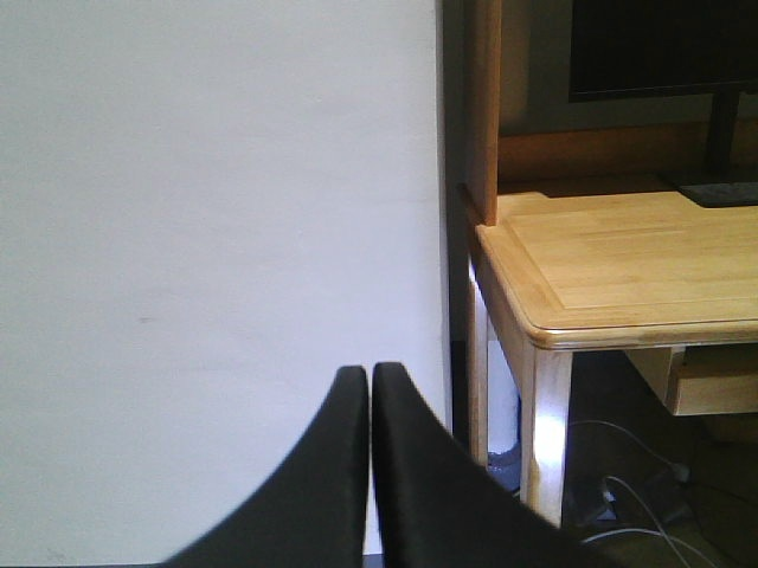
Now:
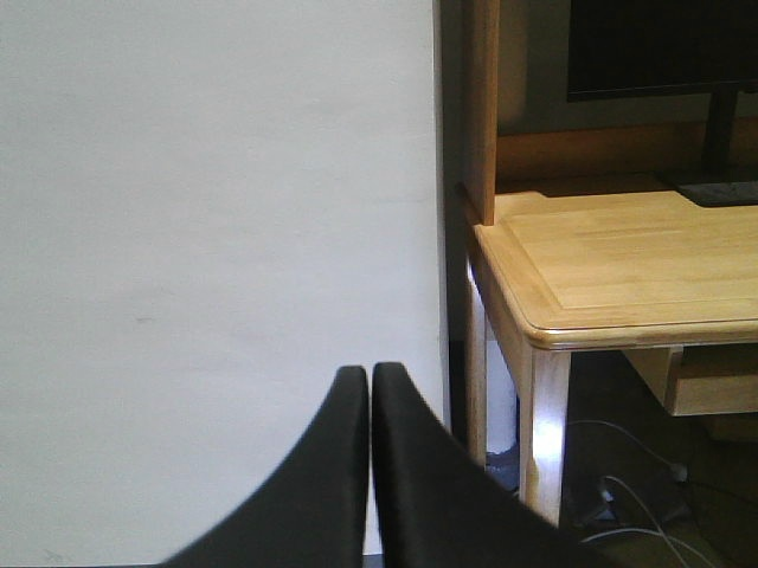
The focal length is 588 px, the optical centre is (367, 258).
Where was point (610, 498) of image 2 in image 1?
[612, 499]
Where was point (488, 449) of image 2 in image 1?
[490, 449]
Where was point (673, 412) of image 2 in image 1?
[674, 412]
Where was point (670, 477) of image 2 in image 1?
[672, 477]
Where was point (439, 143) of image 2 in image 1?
[441, 144]
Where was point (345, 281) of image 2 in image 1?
[347, 281]
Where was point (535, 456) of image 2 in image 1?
[537, 456]
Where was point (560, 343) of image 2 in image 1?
[562, 343]
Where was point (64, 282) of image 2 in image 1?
[67, 282]
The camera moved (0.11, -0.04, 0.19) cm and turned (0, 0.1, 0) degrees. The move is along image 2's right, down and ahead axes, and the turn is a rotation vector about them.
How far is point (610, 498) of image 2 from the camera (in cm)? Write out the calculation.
Same point in image 1: (612, 499)
Lens distortion: small
Without the rotation = (612, 499) rotated by (0, -0.1, 0) degrees = (611, 499)
Shift in x = 611 − 610 = 1 px, too small to triangulate
Estimated depth ≈ 126.5 cm
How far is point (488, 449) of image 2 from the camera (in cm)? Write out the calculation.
Same point in image 1: (490, 449)
Lens distortion: small
Without the rotation = (490, 449) rotated by (0, -0.1, 0) degrees = (489, 449)
Shift in x = 489 − 488 = 1 px, too small to triangulate
Estimated depth ≈ 127.9 cm
